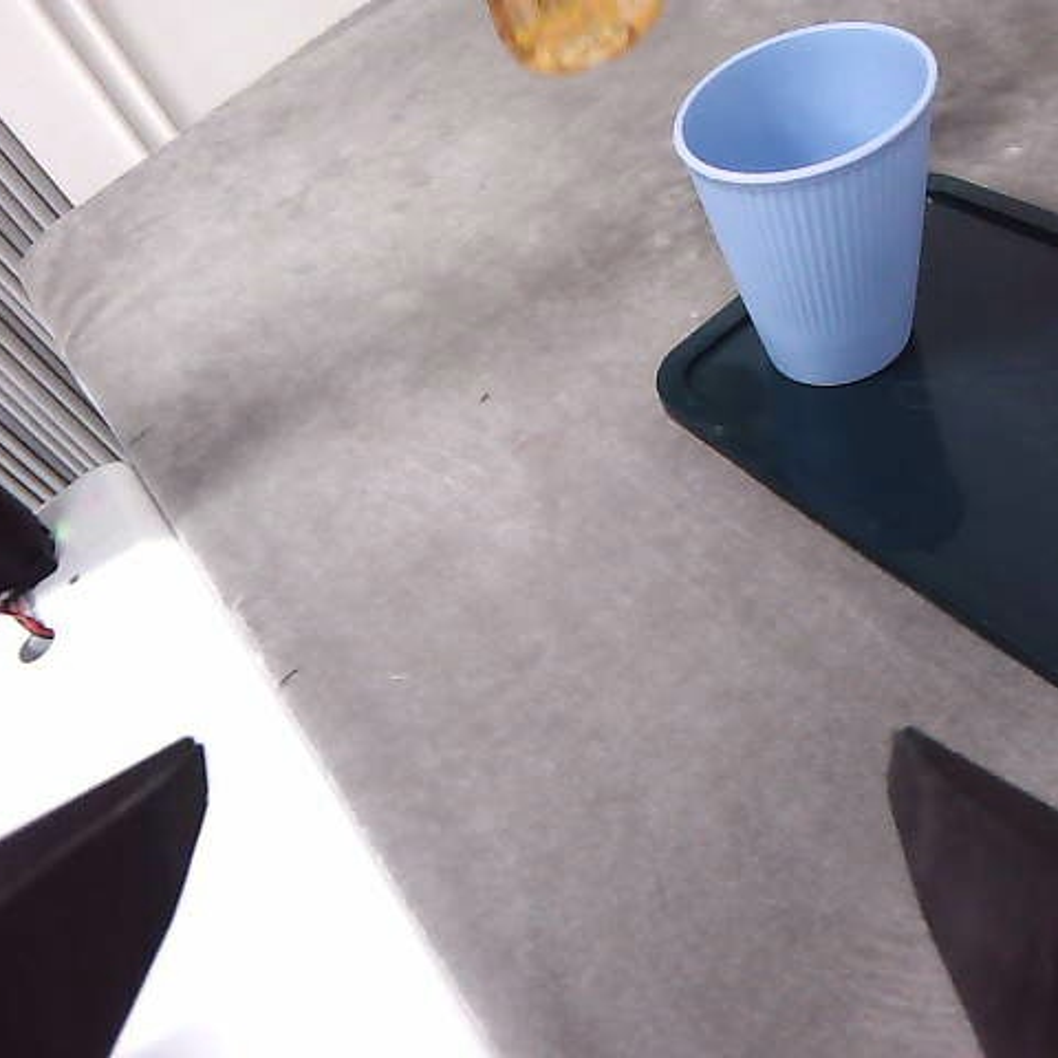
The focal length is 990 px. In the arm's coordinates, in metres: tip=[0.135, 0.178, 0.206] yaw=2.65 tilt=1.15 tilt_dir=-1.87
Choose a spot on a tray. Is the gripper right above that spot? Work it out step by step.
Tray: pixel (986, 468)
Where the gripper would land: below the picture
Gap right in the picture ≈ 0.090 m
Gap up in the picture ≈ 0.186 m
Picture right, in the arm's axes = (cos(yaw), sin(yaw)) = (cos(2.65), sin(2.65)) = (-0.882, 0.472)
Picture up, in the arm's axes = (-sin(yaw), cos(yaw)) = (-0.472, -0.882)
Move = gap right × picture right + gap up × picture up = 0.090 × (-0.882, 0.472) + 0.186 × (-0.472, -0.882) = (-0.167, -0.122) m
Goal = tip + move = (0.135, 0.178) + (-0.167, -0.122) = (-0.032, 0.056) m
Length of the move = √((-0.167)² + (-0.122)²) = 0.207 m
Lined up (within 0.02 m)? 0.207 ≥ 0.02, so no
